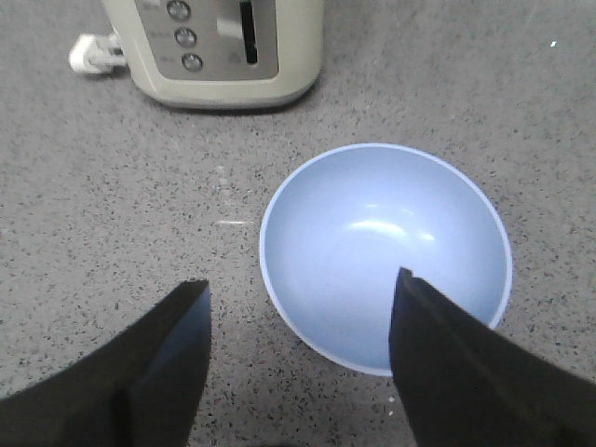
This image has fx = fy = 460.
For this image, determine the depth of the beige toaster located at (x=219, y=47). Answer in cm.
about 30.0 centimetres

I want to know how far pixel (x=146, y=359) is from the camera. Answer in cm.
about 7.7 centimetres

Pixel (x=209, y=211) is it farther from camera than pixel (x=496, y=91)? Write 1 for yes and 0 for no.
0

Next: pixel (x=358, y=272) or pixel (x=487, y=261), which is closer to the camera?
pixel (x=487, y=261)

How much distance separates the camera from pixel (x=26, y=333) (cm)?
about 27.9 centimetres

